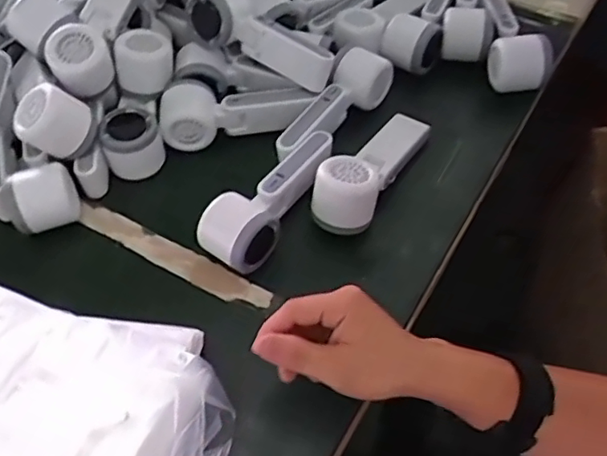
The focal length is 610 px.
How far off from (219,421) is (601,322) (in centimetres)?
45.8

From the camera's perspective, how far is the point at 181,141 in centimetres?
63.3

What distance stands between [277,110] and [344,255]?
0.171 m

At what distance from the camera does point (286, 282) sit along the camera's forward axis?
0.603 metres

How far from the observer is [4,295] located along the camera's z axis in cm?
48.1

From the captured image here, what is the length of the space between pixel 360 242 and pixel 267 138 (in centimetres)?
16.3

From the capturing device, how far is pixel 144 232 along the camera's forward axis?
585 millimetres

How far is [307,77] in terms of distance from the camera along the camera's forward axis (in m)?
0.629

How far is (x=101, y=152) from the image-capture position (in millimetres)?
594

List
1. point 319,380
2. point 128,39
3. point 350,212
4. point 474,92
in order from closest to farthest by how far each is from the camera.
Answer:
point 319,380, point 350,212, point 128,39, point 474,92

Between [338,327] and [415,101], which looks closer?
[338,327]

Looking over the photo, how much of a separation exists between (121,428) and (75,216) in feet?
0.785

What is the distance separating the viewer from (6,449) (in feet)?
1.337

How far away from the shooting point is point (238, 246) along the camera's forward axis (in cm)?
52.3

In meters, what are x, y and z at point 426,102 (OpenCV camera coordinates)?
(0.133, -0.136, 0.656)

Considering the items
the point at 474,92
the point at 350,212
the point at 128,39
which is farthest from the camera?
the point at 474,92

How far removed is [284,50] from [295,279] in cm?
23.6

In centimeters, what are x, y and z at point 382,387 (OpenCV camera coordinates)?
(5.5, 11.0, 41.9)

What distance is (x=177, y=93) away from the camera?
2.075 feet

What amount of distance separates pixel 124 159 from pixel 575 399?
45.6 cm

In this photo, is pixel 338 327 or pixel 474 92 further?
pixel 474 92

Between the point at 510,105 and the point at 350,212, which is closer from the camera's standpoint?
the point at 350,212

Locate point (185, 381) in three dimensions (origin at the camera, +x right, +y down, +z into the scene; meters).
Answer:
(-0.079, 0.103, 0.407)
